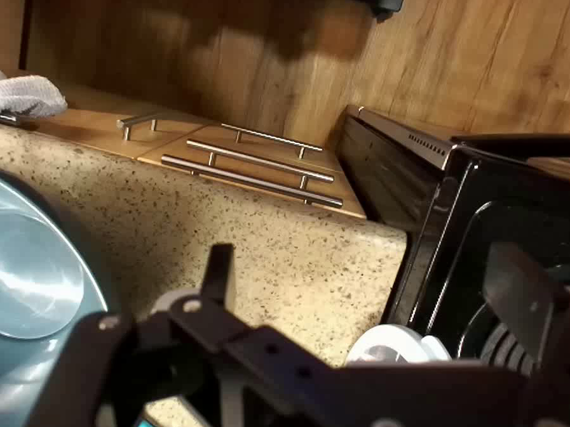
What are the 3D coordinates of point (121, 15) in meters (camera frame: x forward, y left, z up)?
(1.217, 0.429, 0.519)

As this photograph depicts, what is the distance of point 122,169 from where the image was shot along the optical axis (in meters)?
0.42

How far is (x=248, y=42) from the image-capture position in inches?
48.87

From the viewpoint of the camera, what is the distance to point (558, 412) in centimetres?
7.3

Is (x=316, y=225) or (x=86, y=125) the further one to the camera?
(x=86, y=125)

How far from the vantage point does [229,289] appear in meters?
0.14

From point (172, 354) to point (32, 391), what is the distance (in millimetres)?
421

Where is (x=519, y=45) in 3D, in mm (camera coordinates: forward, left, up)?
(1233, -612, 439)

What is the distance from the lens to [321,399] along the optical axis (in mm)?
77

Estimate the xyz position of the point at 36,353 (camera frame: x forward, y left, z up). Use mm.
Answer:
(464, 250, -142)

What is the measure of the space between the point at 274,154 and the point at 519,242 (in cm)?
48.7

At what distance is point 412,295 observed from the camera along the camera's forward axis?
412 millimetres

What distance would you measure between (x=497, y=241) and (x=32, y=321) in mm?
443

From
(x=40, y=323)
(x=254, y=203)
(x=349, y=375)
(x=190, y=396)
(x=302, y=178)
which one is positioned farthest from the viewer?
(x=302, y=178)

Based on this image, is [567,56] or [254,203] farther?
[567,56]

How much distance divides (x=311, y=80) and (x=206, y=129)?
0.45 m

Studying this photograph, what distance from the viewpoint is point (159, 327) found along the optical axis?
11.5 centimetres

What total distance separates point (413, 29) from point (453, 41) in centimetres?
11.1

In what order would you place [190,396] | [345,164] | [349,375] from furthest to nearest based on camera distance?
[345,164] → [190,396] → [349,375]

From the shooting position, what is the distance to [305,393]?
0.08 m

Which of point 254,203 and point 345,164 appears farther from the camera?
point 345,164

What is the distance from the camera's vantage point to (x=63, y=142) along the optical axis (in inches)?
16.94

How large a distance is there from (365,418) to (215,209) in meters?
0.37
